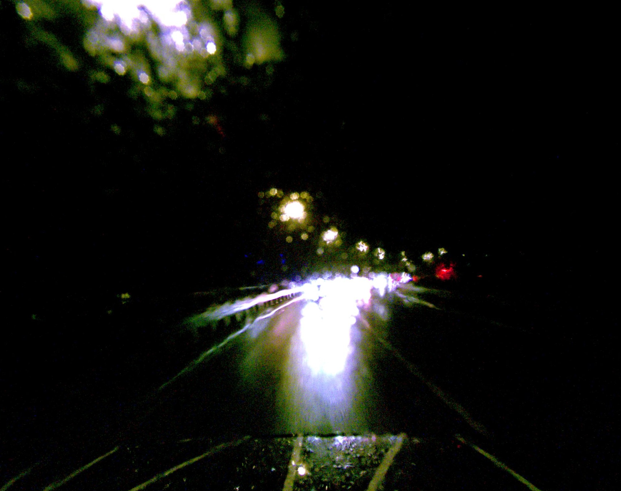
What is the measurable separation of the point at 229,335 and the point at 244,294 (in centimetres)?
1307

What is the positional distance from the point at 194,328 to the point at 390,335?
5.23m

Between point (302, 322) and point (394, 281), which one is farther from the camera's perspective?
point (394, 281)

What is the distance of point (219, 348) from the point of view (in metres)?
7.00

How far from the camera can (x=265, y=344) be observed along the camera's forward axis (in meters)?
7.55

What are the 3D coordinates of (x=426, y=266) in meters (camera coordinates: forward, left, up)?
(77.57, -29.38, -5.31)

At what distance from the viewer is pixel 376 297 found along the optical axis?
23676 millimetres

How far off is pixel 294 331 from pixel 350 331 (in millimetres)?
1741

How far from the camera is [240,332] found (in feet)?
29.6

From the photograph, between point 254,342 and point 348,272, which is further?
point 348,272

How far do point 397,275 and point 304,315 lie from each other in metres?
50.9

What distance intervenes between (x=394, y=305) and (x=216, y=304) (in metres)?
9.91

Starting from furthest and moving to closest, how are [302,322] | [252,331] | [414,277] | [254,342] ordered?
[414,277] → [302,322] → [252,331] → [254,342]

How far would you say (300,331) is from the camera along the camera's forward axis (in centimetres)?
933

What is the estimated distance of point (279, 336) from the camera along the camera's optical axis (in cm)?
856

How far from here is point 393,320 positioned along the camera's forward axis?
437 inches

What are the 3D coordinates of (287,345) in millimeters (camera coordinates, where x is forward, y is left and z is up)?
(7417, 572, -2490)

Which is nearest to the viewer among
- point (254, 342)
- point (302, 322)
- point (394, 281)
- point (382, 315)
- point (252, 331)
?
point (254, 342)

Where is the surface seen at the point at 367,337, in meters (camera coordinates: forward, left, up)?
(8.16, -1.56, -2.51)

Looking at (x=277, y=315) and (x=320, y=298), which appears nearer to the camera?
(x=277, y=315)

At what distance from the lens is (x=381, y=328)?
957 cm

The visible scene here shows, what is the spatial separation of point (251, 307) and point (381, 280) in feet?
210

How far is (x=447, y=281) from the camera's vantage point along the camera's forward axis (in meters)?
24.4
